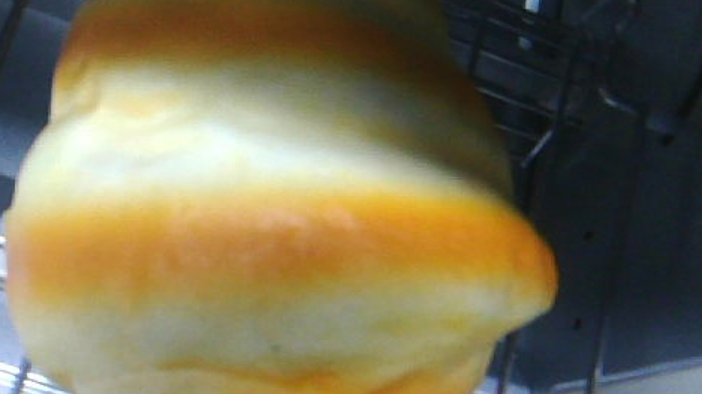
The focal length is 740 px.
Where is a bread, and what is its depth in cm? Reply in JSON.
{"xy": [274, 256], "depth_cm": 8.3}
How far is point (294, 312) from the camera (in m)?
0.083
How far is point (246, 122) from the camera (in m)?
0.088
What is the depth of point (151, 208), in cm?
8.5
